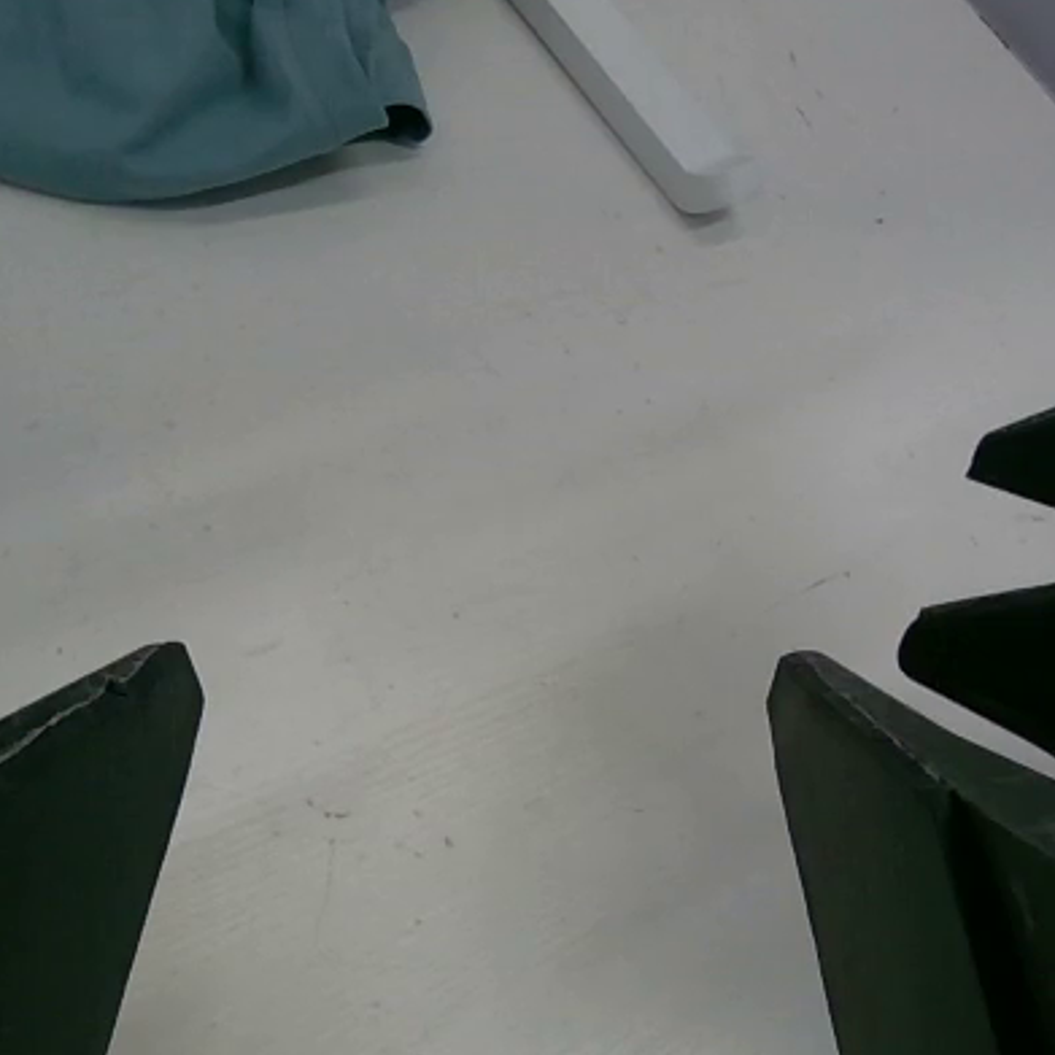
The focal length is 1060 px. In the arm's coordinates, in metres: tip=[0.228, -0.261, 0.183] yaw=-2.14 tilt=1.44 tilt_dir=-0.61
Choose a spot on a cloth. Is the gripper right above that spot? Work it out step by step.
Cloth: pixel (71, 44)
Spot straight below the gripper: (298, 919)
Error right in the image ≈ -0.115 m
Error up in the image ≈ 0.271 m
Image right, in the arm's axes = (cos(yaw), sin(yaw)) = (cos(-2.14), sin(-2.14)) = (-0.539, -0.842)
Image up, in the arm's axes = (-sin(yaw), cos(yaw)) = (0.842, -0.539)
Move = error right * image right + error up * image up = -0.115 * (-0.539, -0.842) + 0.271 * (0.842, -0.539) = (0.290, -0.049) m
Target = tip + move = (0.228, -0.261) + (0.290, -0.049) = (0.518, -0.310) m
Length of the move = sqrt(0.290^2 + (-0.049)^2) = 0.294 m
Lined up (within 0.02 m)? 0.294 >= 0.02, so no
